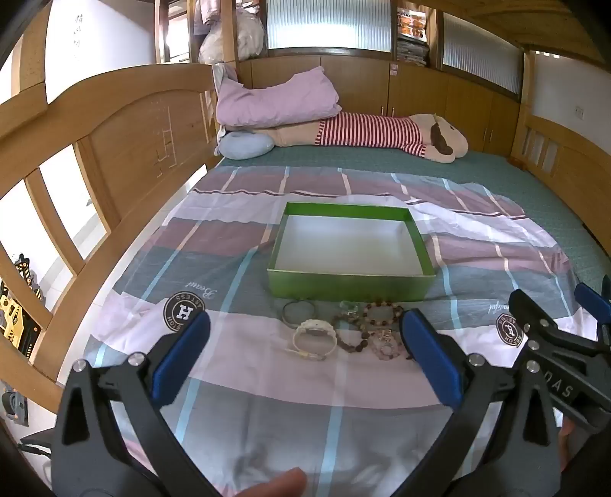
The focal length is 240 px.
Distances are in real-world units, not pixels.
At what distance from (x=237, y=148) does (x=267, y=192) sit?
0.362 metres

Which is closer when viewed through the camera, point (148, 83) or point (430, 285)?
point (430, 285)

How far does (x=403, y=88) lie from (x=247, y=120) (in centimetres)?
89.6

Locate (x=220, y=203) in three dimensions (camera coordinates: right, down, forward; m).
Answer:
(-0.255, -0.117, 0.662)

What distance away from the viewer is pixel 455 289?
400mm

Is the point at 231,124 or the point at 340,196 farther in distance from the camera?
the point at 231,124

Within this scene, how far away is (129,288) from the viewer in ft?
1.348

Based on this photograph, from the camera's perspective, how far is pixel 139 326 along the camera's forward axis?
13.10 inches

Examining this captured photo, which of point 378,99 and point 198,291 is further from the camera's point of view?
point 378,99

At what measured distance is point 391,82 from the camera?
3.381ft

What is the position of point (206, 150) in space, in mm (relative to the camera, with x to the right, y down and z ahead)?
(-418, -390, 867)

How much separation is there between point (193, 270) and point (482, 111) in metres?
1.771

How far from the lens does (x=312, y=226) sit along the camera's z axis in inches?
21.31

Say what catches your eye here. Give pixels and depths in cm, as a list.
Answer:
- green box [349, 284]: 36.6 cm
- bedsheet [237, 367]: 30.4 cm

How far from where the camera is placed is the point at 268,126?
3.073 ft

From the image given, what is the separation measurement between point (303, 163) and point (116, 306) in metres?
0.787

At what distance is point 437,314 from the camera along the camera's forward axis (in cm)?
36.0

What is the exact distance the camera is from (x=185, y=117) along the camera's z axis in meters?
0.673
